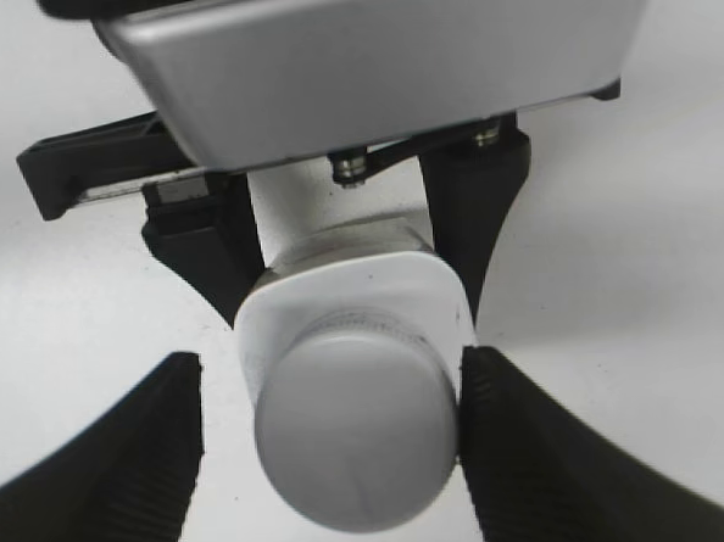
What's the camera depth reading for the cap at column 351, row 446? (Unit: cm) Looks like 11.2 cm.
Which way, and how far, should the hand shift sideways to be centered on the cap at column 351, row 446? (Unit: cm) It's 0.4 cm right.
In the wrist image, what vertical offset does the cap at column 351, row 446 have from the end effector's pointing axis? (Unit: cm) Nudge it 0.3 cm down.
